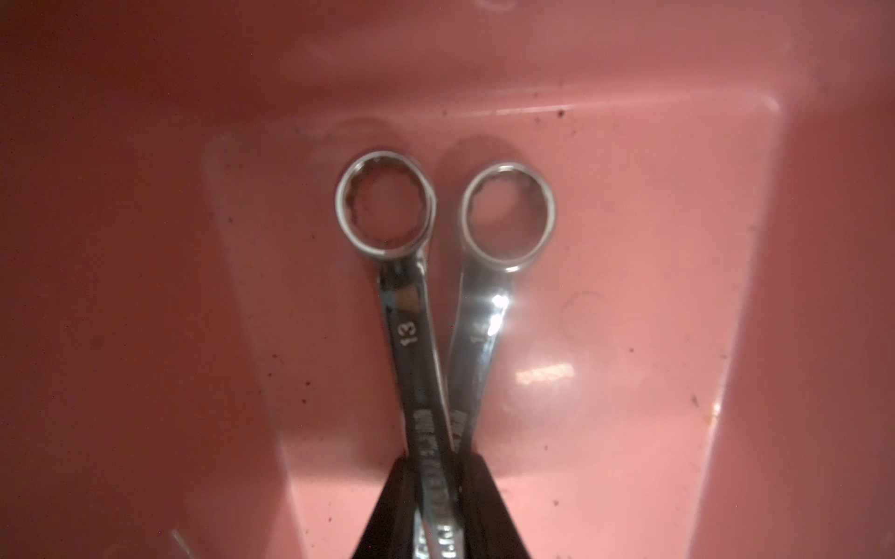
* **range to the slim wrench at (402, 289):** 0.08 meters
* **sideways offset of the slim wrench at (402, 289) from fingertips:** Left: 0.01 meters
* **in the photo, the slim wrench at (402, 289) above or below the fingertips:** Above
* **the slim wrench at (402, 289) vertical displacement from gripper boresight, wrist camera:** Up: 0.05 meters
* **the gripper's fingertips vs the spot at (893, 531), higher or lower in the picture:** Higher
